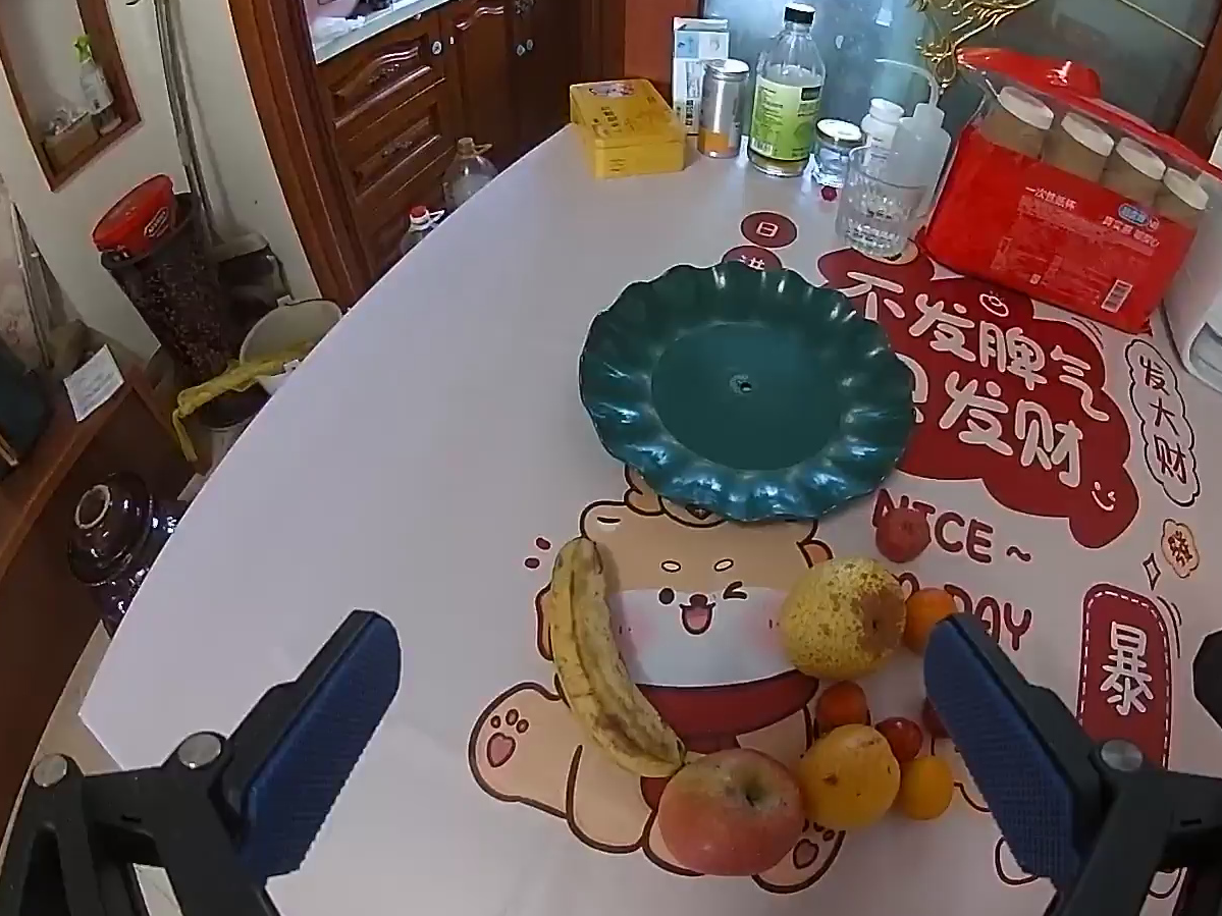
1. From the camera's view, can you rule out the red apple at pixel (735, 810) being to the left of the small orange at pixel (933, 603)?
No.
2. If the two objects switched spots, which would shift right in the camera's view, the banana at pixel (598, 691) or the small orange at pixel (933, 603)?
The banana.
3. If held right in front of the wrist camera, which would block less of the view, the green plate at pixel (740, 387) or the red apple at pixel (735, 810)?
The red apple.
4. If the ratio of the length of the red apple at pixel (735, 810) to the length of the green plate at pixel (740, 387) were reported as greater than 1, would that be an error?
Yes.
